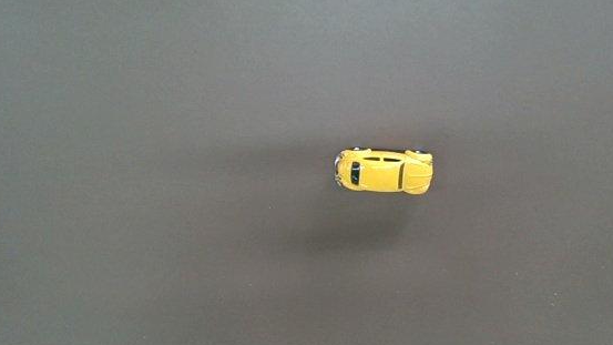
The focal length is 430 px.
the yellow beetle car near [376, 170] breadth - 4.6 centimetres
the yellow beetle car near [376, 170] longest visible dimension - 10.7 centimetres
